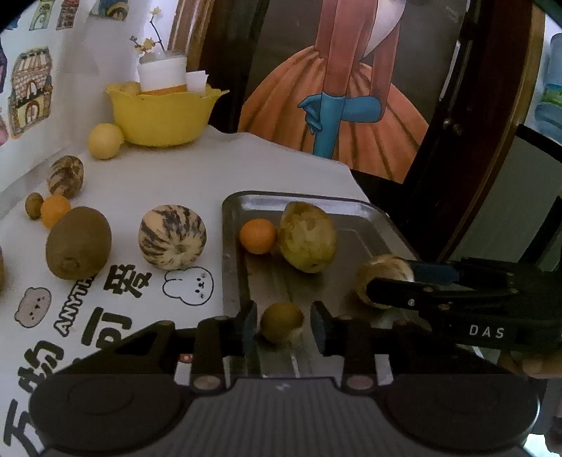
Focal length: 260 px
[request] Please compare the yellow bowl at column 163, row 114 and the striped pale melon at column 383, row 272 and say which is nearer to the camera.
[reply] The striped pale melon
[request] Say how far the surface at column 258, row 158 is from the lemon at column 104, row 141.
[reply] 255 mm
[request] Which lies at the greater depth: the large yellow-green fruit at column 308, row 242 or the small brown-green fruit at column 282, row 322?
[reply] The large yellow-green fruit
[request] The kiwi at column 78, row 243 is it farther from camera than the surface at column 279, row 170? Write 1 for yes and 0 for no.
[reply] 0
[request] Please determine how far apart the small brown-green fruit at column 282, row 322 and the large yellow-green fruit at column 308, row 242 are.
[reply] 73 mm
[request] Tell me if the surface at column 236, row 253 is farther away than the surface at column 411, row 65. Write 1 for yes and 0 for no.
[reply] 0
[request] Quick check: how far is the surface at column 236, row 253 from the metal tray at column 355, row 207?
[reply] 185 mm
